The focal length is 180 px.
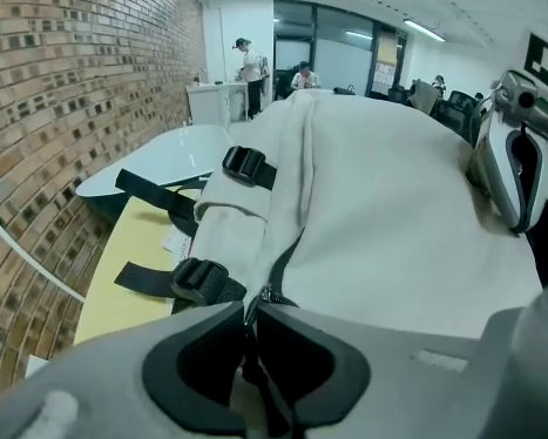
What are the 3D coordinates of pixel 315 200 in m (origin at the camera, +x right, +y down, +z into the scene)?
(0.032, -0.015, 0.139)

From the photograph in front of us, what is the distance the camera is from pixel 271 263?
0.135m

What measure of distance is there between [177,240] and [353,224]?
0.179 m

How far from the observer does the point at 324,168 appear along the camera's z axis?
0.144 meters

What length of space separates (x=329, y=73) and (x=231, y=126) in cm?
279.6

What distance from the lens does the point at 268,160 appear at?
16.2 centimetres

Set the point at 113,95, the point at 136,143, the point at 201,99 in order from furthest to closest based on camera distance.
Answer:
the point at 201,99 > the point at 136,143 > the point at 113,95

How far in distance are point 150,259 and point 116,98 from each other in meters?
1.094

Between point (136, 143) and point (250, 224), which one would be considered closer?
point (250, 224)

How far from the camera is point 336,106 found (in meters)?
0.167

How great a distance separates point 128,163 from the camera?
74.8cm

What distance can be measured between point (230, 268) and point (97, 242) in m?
0.879

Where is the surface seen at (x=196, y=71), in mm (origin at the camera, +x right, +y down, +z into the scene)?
(-1119, -2320, 2074)

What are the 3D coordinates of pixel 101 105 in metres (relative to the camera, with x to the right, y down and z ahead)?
(-0.810, -0.565, 0.517)

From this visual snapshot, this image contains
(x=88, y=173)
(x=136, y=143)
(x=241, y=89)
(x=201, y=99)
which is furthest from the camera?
(x=241, y=89)

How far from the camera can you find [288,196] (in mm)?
146

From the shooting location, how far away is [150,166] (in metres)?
0.870

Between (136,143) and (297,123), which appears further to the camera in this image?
(136,143)

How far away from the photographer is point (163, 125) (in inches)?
48.77

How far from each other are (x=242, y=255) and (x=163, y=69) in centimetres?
191.3

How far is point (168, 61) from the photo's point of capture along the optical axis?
1.145 metres

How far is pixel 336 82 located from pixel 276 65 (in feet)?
4.958
